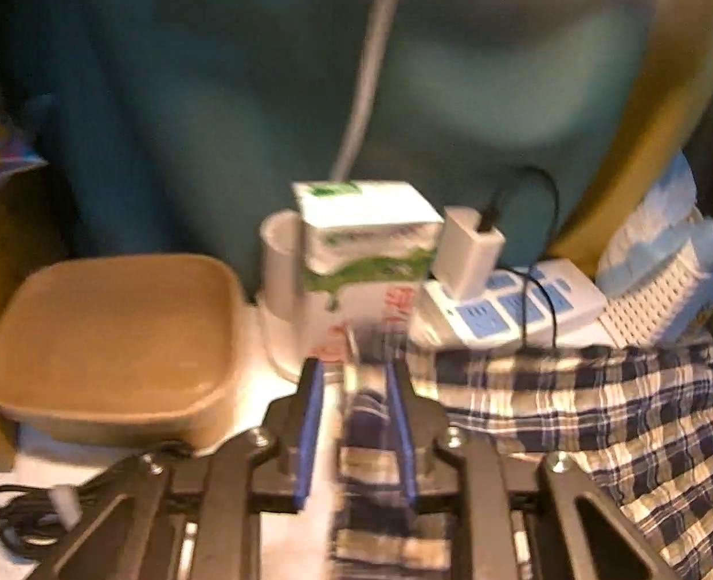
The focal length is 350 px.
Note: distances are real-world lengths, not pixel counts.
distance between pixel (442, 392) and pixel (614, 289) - 193 millimetres
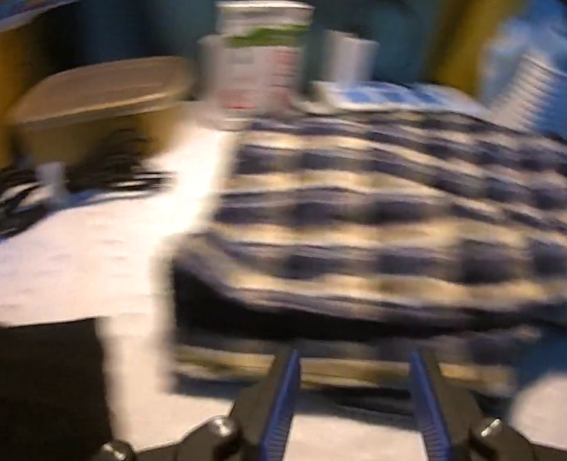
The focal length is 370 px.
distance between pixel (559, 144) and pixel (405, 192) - 196 millimetres
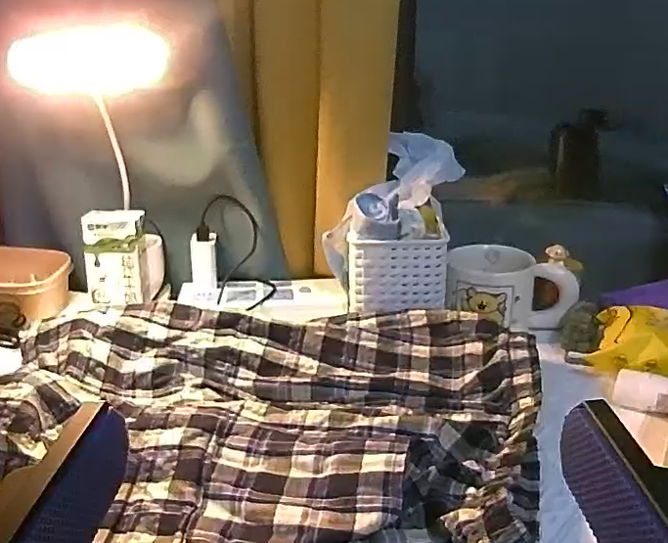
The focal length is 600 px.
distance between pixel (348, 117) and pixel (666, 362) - 388 millimetres
